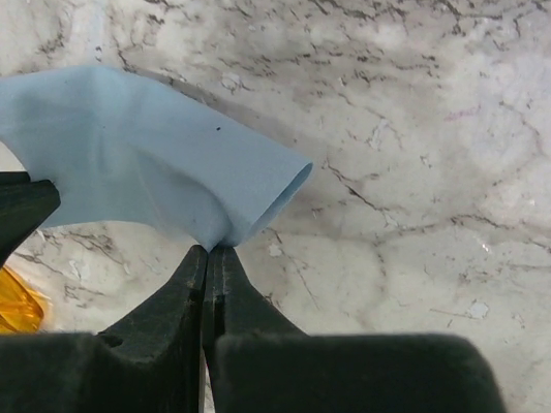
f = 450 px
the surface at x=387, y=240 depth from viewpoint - 0.18 meters
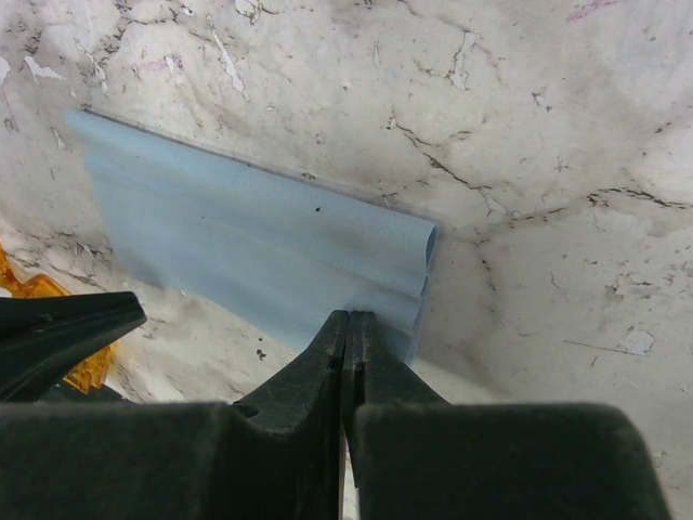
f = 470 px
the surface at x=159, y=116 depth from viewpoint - 0.16 meters
